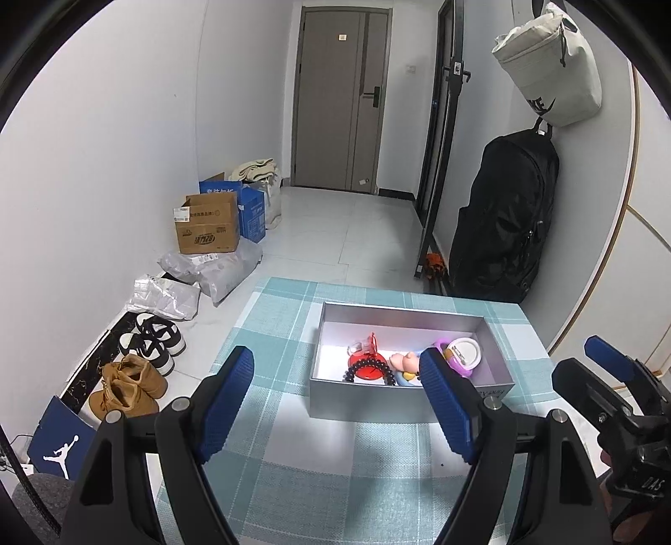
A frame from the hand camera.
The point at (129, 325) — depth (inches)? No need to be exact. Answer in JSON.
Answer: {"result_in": 28}
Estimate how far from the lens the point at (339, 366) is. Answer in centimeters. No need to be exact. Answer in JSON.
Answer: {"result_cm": 27}
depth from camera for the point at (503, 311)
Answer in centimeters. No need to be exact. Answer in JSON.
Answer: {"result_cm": 36}
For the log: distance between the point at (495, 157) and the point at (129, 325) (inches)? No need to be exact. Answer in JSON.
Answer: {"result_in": 48}
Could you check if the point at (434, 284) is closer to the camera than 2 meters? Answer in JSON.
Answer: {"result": true}
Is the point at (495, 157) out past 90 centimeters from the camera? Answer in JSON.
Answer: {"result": false}
